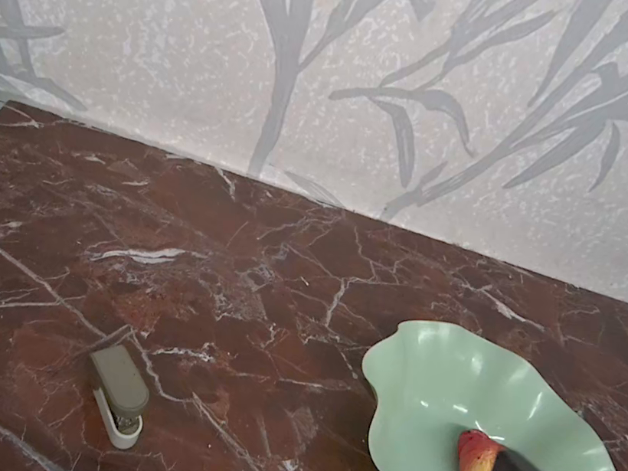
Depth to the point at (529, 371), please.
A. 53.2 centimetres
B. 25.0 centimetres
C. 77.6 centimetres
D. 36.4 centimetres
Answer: A
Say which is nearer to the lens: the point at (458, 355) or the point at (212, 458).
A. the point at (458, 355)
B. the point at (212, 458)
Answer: B
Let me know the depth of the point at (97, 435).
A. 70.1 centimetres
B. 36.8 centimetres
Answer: B
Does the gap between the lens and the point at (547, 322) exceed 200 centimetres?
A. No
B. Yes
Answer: A
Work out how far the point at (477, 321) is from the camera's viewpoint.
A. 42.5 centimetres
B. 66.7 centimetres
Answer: B
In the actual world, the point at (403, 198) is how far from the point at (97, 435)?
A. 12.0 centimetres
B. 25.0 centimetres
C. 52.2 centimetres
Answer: C
